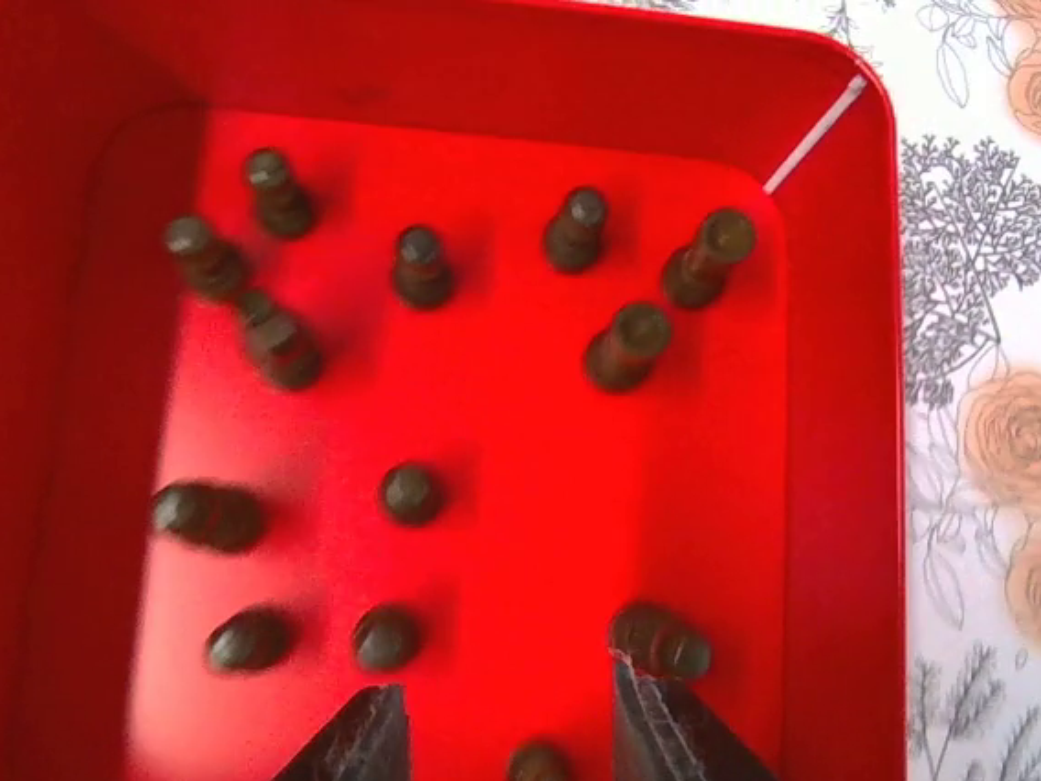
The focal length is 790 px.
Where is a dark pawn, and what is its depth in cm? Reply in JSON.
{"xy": [204, 512], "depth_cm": 15.7}
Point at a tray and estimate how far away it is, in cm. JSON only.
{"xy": [59, 752], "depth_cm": 17.9}
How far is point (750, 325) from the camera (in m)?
0.209
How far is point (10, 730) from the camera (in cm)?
17.9
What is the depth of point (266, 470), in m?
0.193
